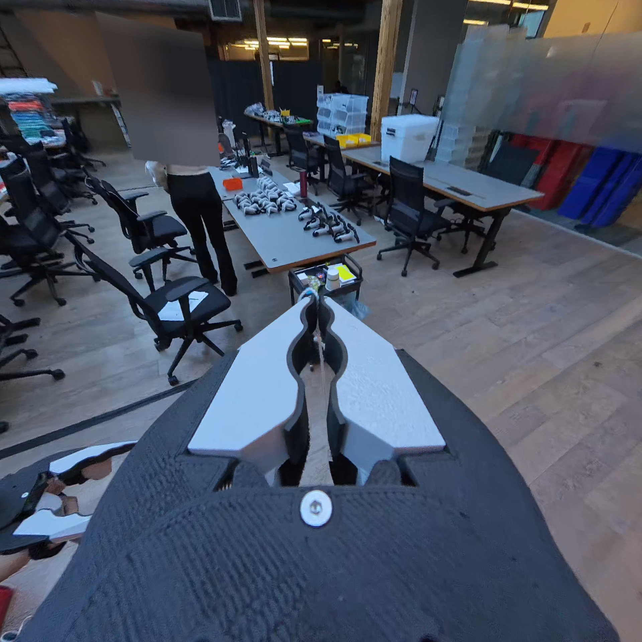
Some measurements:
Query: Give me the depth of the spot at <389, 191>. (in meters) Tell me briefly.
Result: Around 3.95 meters.
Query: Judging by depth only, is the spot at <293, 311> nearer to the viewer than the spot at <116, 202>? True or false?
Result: True
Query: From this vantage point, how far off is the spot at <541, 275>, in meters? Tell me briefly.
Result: Maybe 2.82 meters.
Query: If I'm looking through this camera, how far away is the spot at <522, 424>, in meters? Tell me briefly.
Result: Close to 1.63 meters.
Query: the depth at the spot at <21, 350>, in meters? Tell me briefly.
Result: Approximately 1.98 meters.
